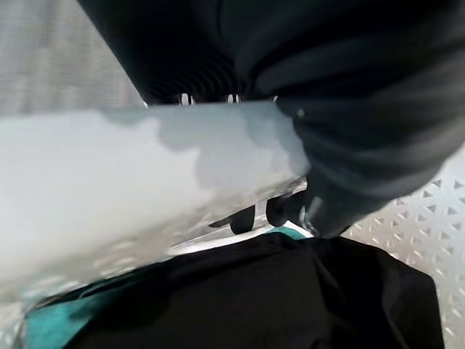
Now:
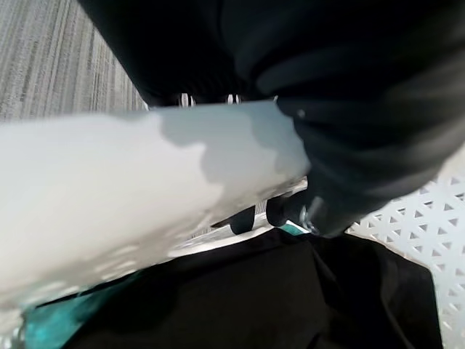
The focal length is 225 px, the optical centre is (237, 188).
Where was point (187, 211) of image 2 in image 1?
moved
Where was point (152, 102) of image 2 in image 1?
on the gripper
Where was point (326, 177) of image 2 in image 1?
on the gripper
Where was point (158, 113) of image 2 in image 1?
moved
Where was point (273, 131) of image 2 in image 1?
moved
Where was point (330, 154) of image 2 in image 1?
on the gripper
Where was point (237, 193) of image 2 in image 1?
moved
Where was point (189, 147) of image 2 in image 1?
moved
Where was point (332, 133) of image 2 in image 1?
on the gripper
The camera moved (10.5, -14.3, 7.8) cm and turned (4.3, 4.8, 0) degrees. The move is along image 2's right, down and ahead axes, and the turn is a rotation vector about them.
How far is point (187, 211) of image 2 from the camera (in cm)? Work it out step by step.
In image 1: it moved, so can't triangulate
Estimated depth ≈ 6.8 cm
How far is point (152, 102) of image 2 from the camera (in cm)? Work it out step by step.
In image 1: it moves with the camera, so can't triangulate
Estimated depth ≈ 7.2 cm
